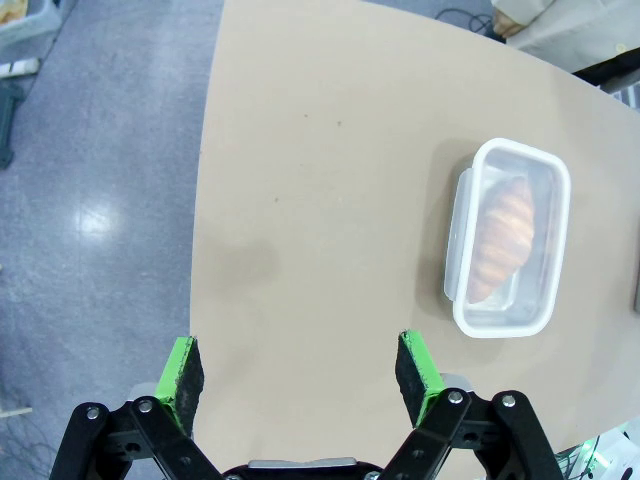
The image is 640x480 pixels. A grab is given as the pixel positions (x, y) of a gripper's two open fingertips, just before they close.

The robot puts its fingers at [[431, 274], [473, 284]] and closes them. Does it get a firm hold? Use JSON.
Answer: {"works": false, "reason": "off_balance"}

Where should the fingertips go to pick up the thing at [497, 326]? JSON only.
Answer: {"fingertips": [[438, 224], [476, 231]]}

